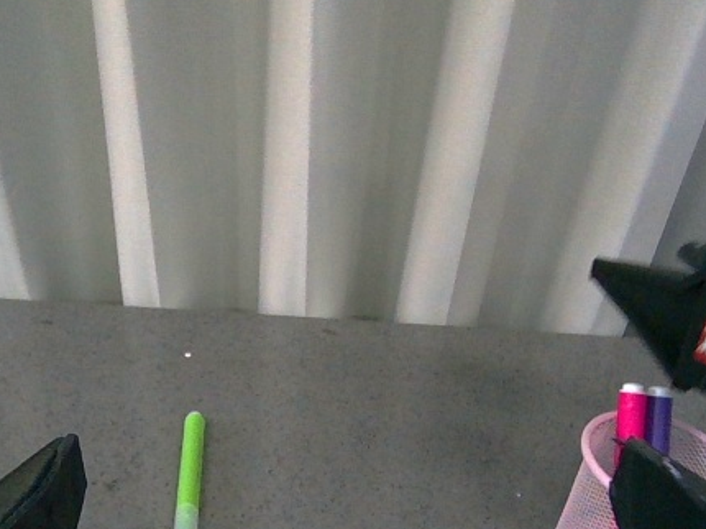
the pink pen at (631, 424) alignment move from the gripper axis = right by 18.9 cm / down by 16.3 cm
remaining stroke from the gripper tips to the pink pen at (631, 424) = 21.3 cm
